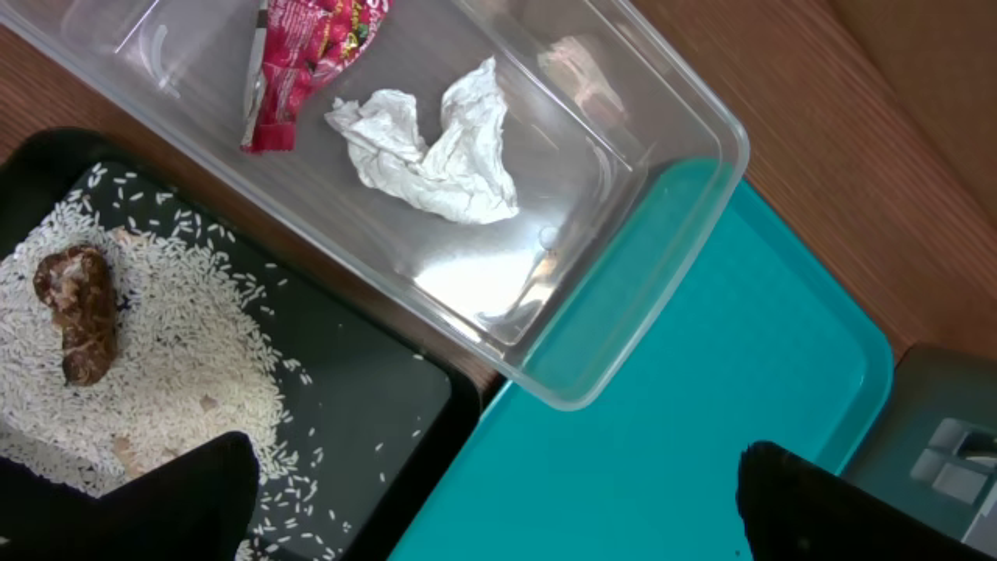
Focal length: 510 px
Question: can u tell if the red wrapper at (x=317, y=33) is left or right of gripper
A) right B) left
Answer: B

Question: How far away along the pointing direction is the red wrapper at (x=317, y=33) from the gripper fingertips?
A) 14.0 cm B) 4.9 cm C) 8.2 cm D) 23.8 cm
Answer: D

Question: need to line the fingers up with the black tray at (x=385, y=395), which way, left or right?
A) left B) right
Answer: A

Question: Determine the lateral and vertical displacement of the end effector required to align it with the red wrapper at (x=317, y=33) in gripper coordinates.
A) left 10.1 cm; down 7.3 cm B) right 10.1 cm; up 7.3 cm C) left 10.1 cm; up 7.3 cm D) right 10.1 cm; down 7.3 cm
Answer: C

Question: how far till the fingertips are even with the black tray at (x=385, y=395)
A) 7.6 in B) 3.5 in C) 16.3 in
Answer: A

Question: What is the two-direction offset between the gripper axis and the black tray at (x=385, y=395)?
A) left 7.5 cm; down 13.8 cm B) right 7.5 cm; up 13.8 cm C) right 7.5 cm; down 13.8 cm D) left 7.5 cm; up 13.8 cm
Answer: A

